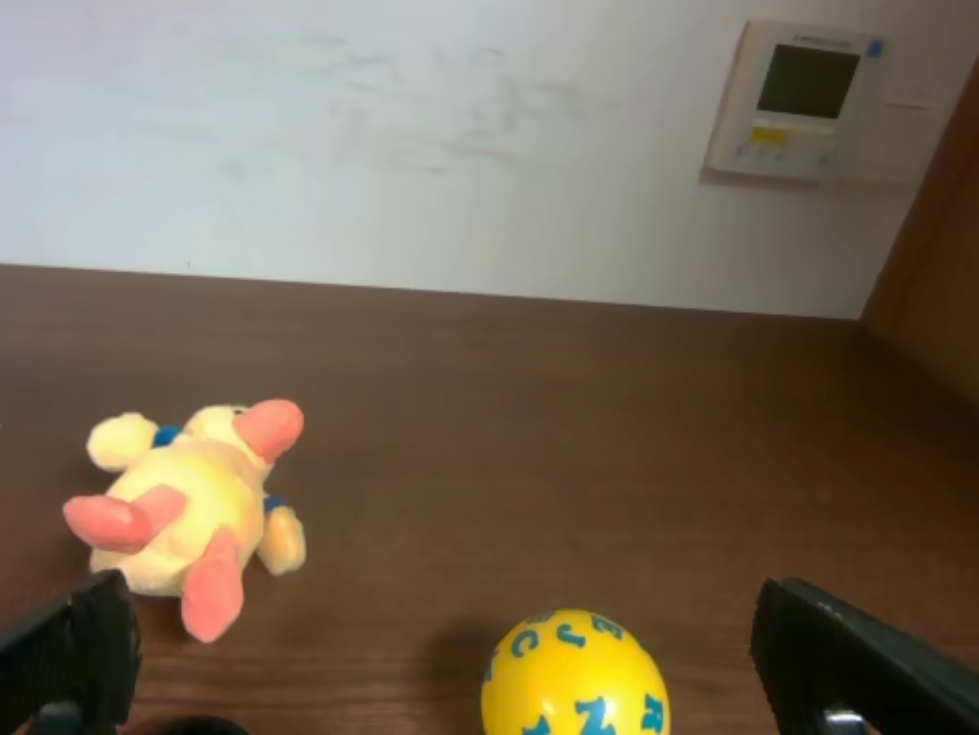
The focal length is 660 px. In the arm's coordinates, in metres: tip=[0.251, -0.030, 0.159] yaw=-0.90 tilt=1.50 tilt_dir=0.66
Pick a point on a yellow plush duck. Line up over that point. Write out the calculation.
Yellow plush duck: at (194, 511)
Going straight down, the gripper lands: below the image
Error right in the image ≈ -0.093 m
Error up in the image ≈ 0.139 m
Image right, in the arm's axes = (cos(yaw), sin(yaw)) = (cos(-0.90), sin(-0.90)) = (0.622, -0.783)
Image up, in the arm's axes = (-sin(yaw), cos(yaw)) = (0.783, 0.622)
Move = error right * image right + error up * image up = -0.093 * (0.622, -0.783) + 0.139 * (0.783, 0.622) = (0.051, 0.159) m
Goal = tip + move = (0.251, -0.030) + (0.051, 0.159) = (0.302, 0.129) m
Length of the move = sqrt(0.051^2 + 0.159^2) = 0.167 m
Lined up to begin with (within 0.02 m)? 0.167 >= 0.02, so no
